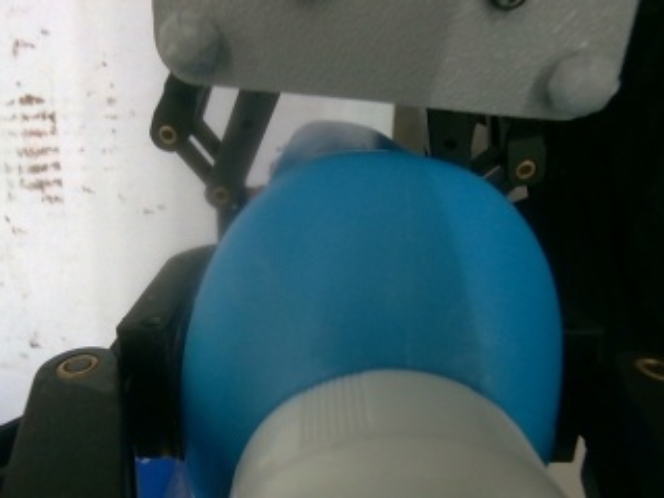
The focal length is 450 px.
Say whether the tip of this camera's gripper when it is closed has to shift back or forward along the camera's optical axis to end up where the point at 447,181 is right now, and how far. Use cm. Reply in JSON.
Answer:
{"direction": "back", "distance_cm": 3.8}

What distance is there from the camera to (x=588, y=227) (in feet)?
1.346

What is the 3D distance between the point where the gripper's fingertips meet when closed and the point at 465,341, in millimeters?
52

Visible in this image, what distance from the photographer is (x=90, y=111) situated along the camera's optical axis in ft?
0.957

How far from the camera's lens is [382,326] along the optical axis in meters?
0.064

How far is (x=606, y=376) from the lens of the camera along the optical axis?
0.075 meters

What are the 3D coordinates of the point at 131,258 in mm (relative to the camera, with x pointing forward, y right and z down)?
(318, -147, 7)

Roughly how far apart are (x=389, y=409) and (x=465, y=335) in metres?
0.020

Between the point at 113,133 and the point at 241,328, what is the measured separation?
0.282 m

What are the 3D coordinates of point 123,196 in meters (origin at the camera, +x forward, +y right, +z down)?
(0.307, -0.148, -0.037)

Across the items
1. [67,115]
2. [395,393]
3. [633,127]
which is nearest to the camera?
[395,393]

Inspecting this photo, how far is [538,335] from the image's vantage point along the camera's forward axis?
0.075 meters

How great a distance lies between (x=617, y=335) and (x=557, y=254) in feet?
0.271

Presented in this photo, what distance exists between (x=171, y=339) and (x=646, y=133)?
393 mm

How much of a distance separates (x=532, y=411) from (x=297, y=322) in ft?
0.129

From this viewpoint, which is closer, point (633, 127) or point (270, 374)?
point (270, 374)

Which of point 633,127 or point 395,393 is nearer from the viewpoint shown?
point 395,393

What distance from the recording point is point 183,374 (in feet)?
0.244

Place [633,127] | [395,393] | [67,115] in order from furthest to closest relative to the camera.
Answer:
[633,127] → [67,115] → [395,393]

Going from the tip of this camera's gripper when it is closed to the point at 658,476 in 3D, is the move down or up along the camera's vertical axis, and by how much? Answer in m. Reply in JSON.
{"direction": "down", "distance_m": 0.019}

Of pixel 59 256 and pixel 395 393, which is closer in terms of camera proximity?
pixel 395 393

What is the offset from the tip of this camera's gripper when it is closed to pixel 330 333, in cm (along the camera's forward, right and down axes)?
(-5.0, 0.0, 0.4)

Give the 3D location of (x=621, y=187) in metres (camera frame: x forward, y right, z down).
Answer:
(0.377, 0.228, -0.048)

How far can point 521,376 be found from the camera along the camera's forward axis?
0.071m

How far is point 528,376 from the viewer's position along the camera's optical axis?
0.235 feet

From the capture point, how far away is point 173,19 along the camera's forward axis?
0.091m
